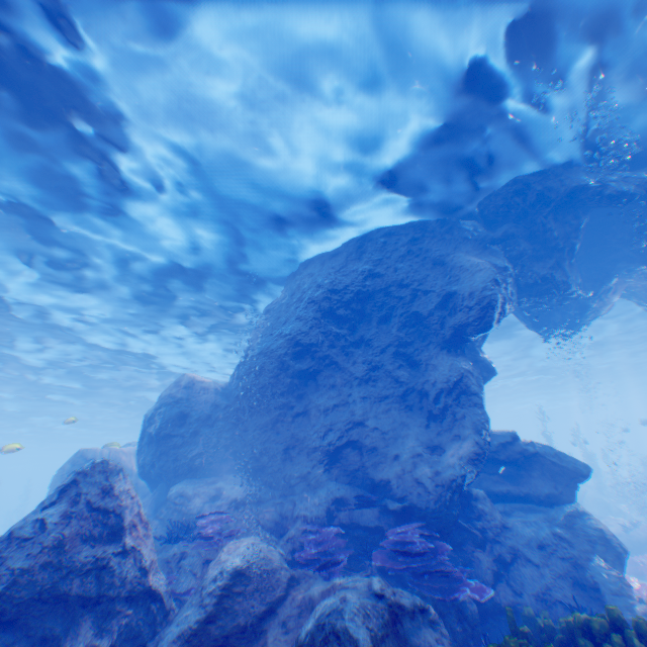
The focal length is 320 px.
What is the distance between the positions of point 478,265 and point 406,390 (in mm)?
4776

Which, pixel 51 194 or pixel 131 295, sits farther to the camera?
pixel 131 295

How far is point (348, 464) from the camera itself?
9.75m

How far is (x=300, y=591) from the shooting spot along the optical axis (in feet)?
20.6

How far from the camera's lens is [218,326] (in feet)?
60.7

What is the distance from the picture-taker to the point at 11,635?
497cm

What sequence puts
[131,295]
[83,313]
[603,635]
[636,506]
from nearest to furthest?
[603,635] < [131,295] < [83,313] < [636,506]

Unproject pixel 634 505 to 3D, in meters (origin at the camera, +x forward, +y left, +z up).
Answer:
(25.69, -24.68, -14.49)

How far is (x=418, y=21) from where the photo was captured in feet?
22.0

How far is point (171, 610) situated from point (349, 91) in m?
11.5

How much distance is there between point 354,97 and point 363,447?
9.57 metres

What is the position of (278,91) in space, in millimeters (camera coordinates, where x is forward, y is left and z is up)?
(7668, 1066, 5499)

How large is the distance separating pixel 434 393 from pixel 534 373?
1272 inches

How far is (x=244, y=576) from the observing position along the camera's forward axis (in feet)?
19.7

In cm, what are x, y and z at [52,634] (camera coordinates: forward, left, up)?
(506, 425, -486)

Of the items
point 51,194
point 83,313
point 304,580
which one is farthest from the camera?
point 83,313

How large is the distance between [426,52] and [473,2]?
1.09 m

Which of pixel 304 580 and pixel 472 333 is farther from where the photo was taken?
pixel 472 333

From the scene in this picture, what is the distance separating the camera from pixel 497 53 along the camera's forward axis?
734 centimetres

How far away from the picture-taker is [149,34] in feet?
21.4

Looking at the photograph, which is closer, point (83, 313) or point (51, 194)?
point (51, 194)

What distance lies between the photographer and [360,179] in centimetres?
1016

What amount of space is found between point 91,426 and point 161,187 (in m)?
42.5
